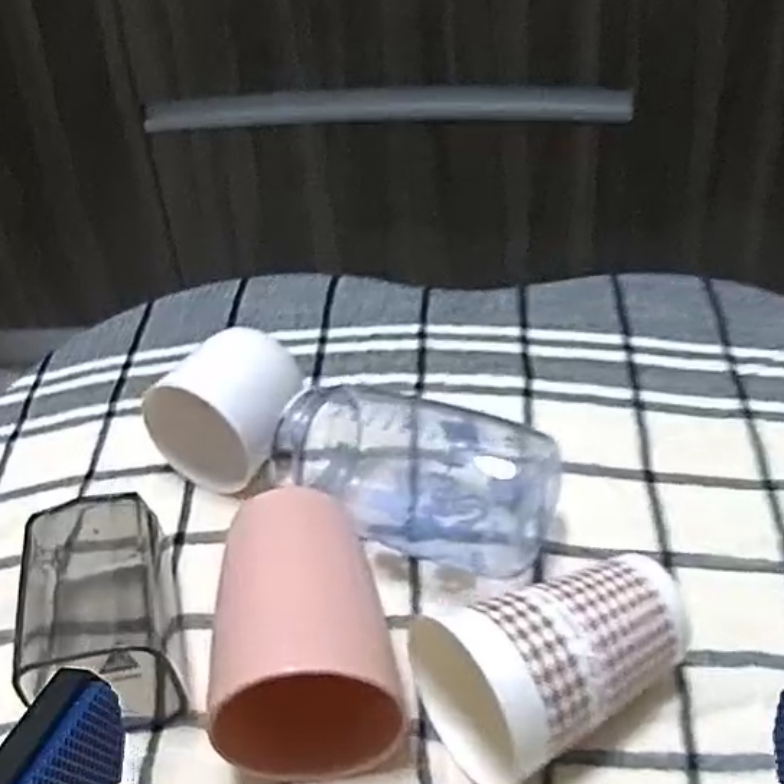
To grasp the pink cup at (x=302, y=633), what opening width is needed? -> About 0.068 m.
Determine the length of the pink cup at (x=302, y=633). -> About 0.121 m.
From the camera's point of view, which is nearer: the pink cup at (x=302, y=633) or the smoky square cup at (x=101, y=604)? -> The pink cup.
